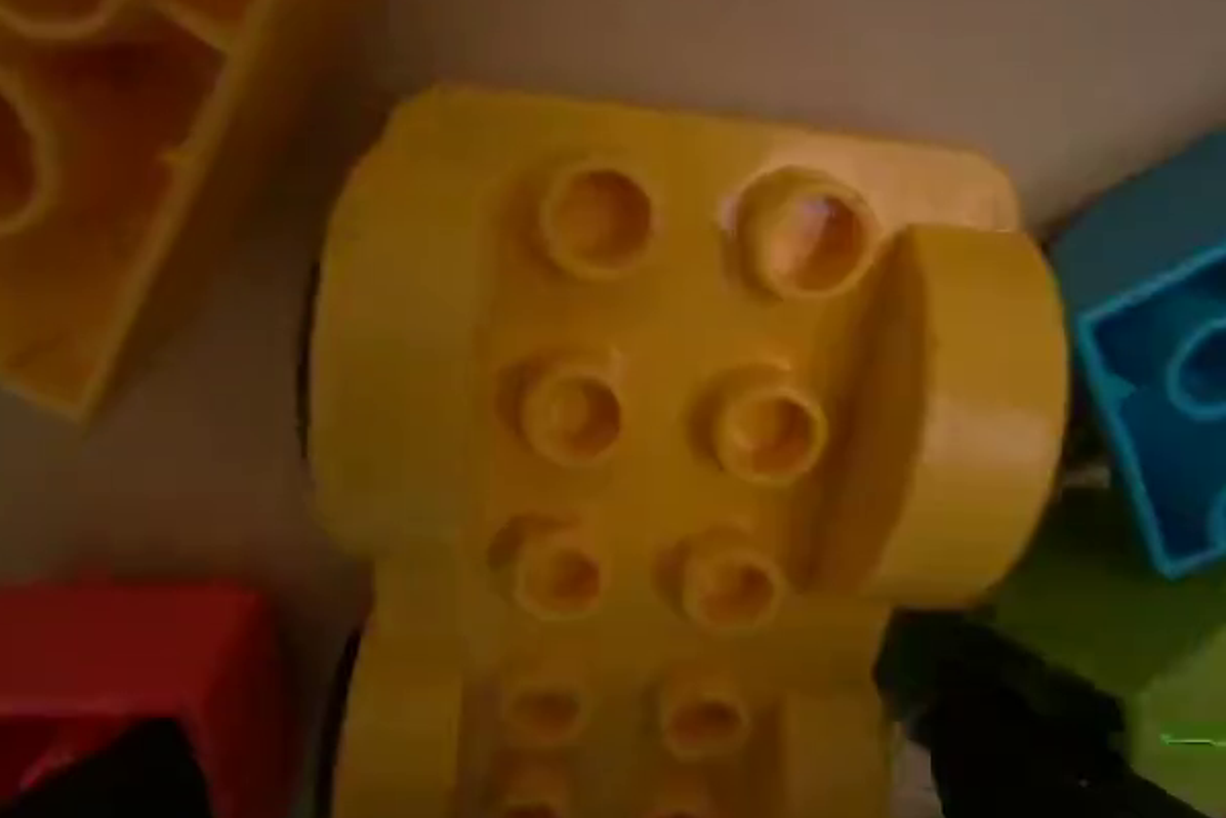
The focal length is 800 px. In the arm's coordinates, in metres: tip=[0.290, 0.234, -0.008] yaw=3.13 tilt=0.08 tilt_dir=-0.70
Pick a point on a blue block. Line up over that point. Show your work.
Blue block: pixel (1149, 326)
Where the gripper would land: (591, 724)
Offset right in the picture ≈ 0.049 m
Offset up in the picture ≈ 0.050 m
Picture right, in the arm's axes = (cos(yaw), sin(yaw)) = (cos(3.13), sin(3.13)) = (-1.000, 0.012)
Picture up, in the arm's axes = (-sin(yaw), cos(yaw)) = (-0.012, -1.000)
Move = offset right · picture right + offset up · picture up = 0.049 · (-1.000, 0.012) + 0.050 · (-0.012, -1.000) = (-0.050, -0.049) m
Goal = tip + move = (0.290, 0.234) + (-0.050, -0.049) = (0.240, 0.185) m
Distance to move = √((-0.050)² + (-0.049)²) = 0.070 m
Lined up before the move (within 0.02 m)? 0.070 ≥ 0.02, so no
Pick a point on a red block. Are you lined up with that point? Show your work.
Red block: pixel (162, 683)
Where the gripper would land: (591, 724)
Offset right in the picture ≈ -0.043 m
Offset up in the picture ≈ 0.014 m
Picture right, in the arm's axes = (cos(yaw), sin(yaw)) = (cos(3.13), sin(3.13)) = (-1.000, 0.012)
Picture up, in the arm's axes = (-sin(yaw), cos(yaw)) = (-0.012, -1.000)
Move = offset right · picture right + offset up · picture up = -0.043 · (-1.000, 0.012) + 0.014 · (-0.012, -1.000) = (0.043, -0.015) m
Goal = tip + move = (0.290, 0.234) + (0.043, -0.015) = (0.333, 0.219) m
Distance to move = √(0.043² + (-0.015)²) = 0.046 m
Lined up (within 0.02 m)? 0.046 ≥ 0.02, so no
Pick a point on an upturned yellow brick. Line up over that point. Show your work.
Upturned yellow brick: pixel (121, 119)
Where the gripper would land: (591, 724)
Offset right in the picture ≈ -0.035 m
Offset up in the picture ≈ 0.067 m
Picture right, in the arm's axes = (cos(yaw), sin(yaw)) = (cos(3.13), sin(3.13)) = (-1.000, 0.012)
Picture up, in the arm's axes = (-sin(yaw), cos(yaw)) = (-0.012, -1.000)
Move = offset right · picture right + offset up · picture up = -0.035 · (-1.000, 0.012) + 0.067 · (-0.012, -1.000) = (0.034, -0.067) m
Goal = tip + move = (0.290, 0.234) + (0.034, -0.067) = (0.324, 0.167) m
Distance to move = √(0.034² + (-0.067)²) = 0.075 m
Lined up before the move (within 0.02 m)? 0.075 ≥ 0.02, so no
